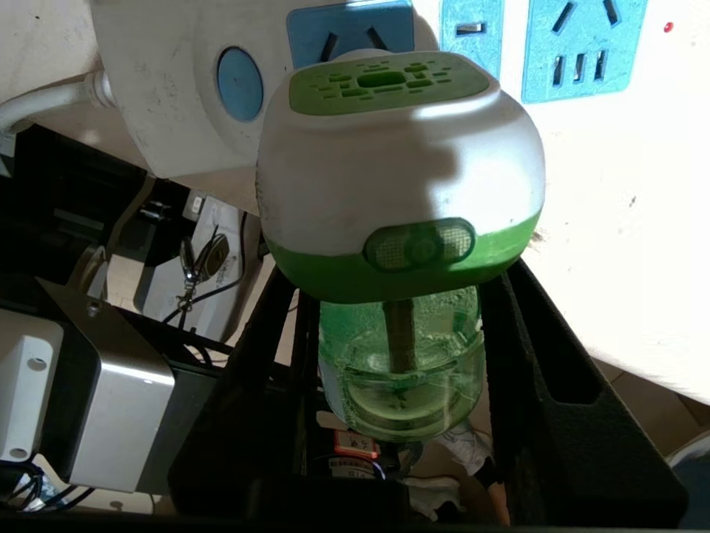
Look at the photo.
Of the power strip at <180, 95> and pixel <694, 474>, which sits deeper in the scene? Format: JSON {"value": "pixel <694, 474>"}
ok so pixel <35, 437> and pixel <193, 101>, which one is further away from the camera in this shot
Format: JSON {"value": "pixel <35, 437>"}
Between pixel <5, 463> and the power strip at <180, 95>, what's the distance? (in centimeters) Format: JSON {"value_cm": 38.1}
Can you tell how far pixel <596, 161> is from the camera? (in centimeters) Format: JSON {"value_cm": 20.0}
